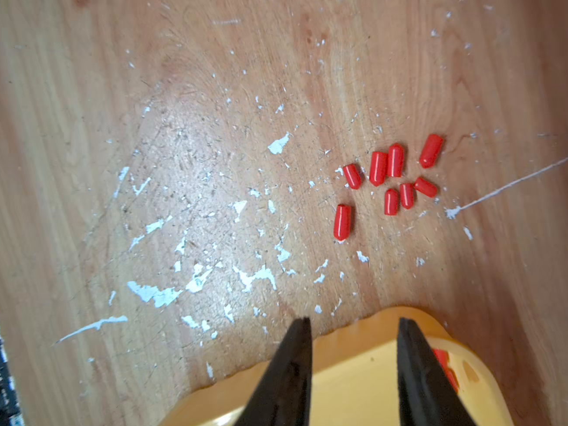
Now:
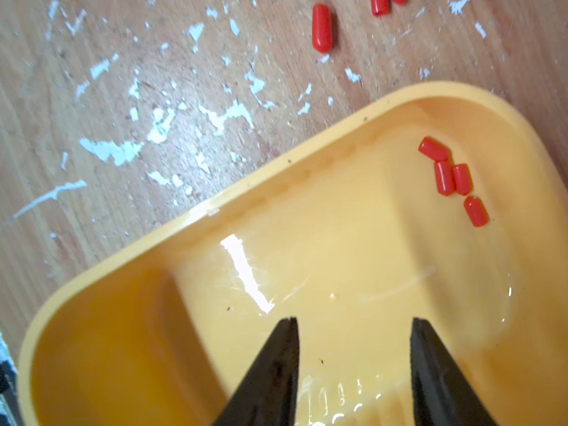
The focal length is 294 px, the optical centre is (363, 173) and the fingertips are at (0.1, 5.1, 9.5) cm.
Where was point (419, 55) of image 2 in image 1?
[417, 247]
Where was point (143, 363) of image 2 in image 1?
out of view
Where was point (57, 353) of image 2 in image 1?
out of view
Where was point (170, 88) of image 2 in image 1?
[211, 249]
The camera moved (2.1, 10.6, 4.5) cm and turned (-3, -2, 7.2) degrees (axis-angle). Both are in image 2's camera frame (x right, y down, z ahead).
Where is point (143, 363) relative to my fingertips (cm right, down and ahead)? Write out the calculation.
Same point in image 1: out of view, so can't triangulate
Depth by eye: about 17.6 cm
Right of the camera: about -13.2 cm
Down from the camera: about 10.6 cm
Offset = (right, down, depth) - fingertips = (-13.2, 10.6, 17.6) - (0.1, 5.1, 9.5) = (-13.3, 5.5, 8.1) cm
If I closed now, would that point be between the fingertips? no
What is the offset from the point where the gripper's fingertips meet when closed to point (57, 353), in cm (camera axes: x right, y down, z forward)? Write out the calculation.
Same point in image 1: out of view, so can't triangulate
Depth by eye: about 13.4 cm
Right of the camera: about -14.0 cm
Down from the camera: about 7.7 cm
Offset = (right, down, depth) - fingertips = (-14.0, 7.7, 13.4) - (0.1, 5.1, 9.5) = (-14.1, 2.6, 3.9) cm
If I closed now, would that point be between the fingertips? no
